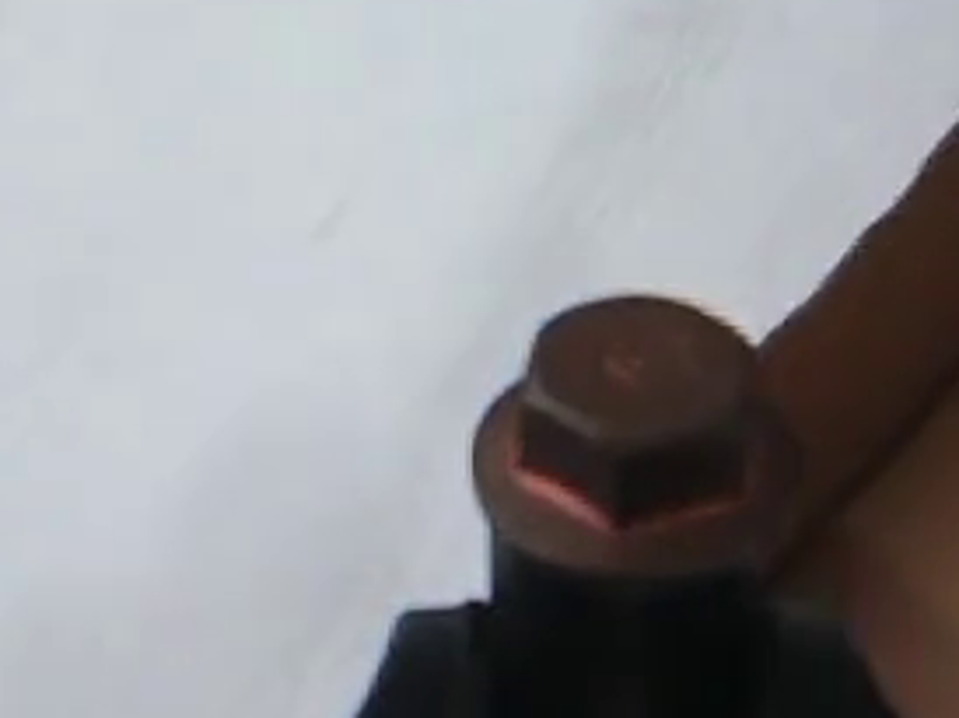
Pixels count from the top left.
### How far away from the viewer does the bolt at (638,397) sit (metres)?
0.10 metres.

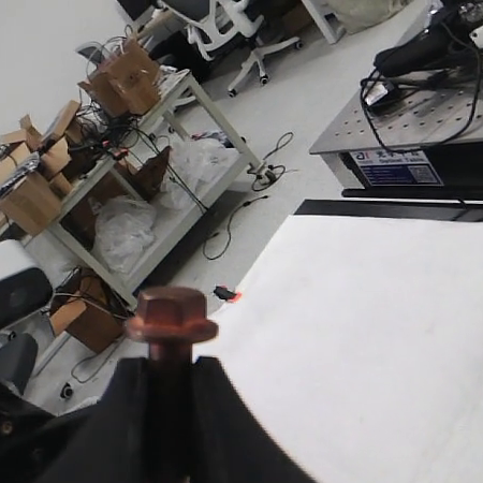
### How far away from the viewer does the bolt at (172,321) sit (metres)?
0.11 metres.

